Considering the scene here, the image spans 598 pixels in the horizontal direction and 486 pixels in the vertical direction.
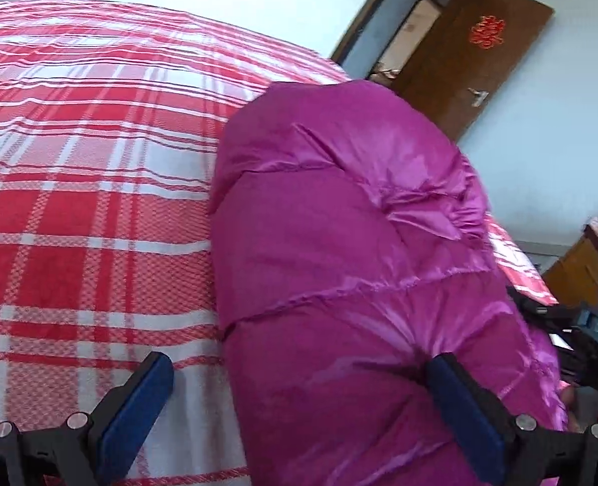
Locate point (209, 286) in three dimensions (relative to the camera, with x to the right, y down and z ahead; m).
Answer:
(-0.042, 0.020, 0.142)

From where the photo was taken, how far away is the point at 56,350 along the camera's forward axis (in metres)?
0.09

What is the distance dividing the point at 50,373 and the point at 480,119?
2.53m

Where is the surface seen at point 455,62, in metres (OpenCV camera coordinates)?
(1.261, -1.496, 1.964)

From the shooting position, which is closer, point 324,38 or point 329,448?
point 329,448

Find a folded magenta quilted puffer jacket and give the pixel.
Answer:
[347, 272]

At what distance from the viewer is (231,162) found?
0.491 ft

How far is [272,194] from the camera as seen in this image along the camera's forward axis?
0.426 feet

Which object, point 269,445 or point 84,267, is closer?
point 269,445

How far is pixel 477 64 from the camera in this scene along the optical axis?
1.79 meters

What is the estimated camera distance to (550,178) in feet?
4.77

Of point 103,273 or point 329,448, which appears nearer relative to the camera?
point 329,448

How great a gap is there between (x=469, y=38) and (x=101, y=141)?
2.75m

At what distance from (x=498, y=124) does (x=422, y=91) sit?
0.77 m

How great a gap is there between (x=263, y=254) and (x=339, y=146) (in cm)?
6.8

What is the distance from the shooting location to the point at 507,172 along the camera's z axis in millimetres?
1744

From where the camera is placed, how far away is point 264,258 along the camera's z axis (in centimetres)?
11.3

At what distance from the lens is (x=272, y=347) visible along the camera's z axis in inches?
3.72
